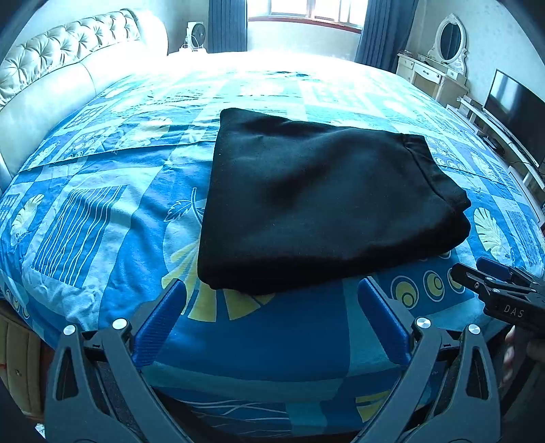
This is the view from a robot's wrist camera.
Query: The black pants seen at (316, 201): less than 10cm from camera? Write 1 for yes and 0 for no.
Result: 0
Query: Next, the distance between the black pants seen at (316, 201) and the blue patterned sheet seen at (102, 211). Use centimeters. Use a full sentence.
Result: As the crow flies, the black pants seen at (316, 201) to the blue patterned sheet seen at (102, 211) is 25.9cm.
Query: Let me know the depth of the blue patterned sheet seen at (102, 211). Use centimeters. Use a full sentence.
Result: The blue patterned sheet seen at (102, 211) has a depth from the camera of 20.5cm.
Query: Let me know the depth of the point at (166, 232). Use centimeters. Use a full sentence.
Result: The range from the camera to the point at (166, 232) is 19.1cm.
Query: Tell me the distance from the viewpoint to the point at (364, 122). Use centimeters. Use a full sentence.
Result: From the viewpoint of this photo, the point at (364, 122) is 38.3cm away.
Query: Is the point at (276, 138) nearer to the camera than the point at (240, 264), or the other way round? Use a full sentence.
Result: Between the point at (276, 138) and the point at (240, 264), the nearer to the camera turns out to be the point at (240, 264).
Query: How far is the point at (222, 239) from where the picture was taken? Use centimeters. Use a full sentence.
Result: Along the camera's viewing axis, the point at (222, 239) is 13.5cm out.
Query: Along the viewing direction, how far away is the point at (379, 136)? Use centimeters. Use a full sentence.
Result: The point at (379, 136) lies at roughly 23.7cm from the camera.
